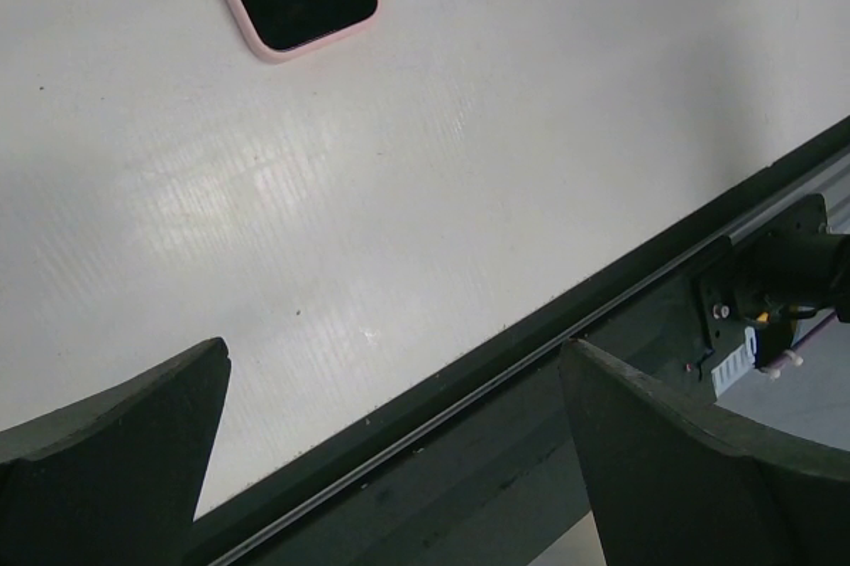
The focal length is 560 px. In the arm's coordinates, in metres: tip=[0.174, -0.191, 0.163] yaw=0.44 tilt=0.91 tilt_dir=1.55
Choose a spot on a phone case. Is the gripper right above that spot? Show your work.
Phone case: at (268, 54)
Going straight down, the gripper lands at: (248, 295)
Offset right in the image ≈ 0.010 m
Offset up in the image ≈ 0.116 m
Image right, in the arm's axes = (cos(yaw), sin(yaw)) = (cos(0.44), sin(0.44)) = (0.905, 0.426)
Image up, in the arm's axes = (-sin(yaw), cos(yaw)) = (-0.426, 0.905)
Move = offset right × image right + offset up × image up = 0.010 × (0.905, 0.426) + 0.116 × (-0.426, 0.905) = (-0.040, 0.109) m
Goal = tip + move = (0.174, -0.191) + (-0.040, 0.109) = (0.134, -0.082) m
Distance to move = √((-0.040)² + 0.109²) = 0.116 m
Lined up (within 0.02 m)? 0.116 ≥ 0.02, so no
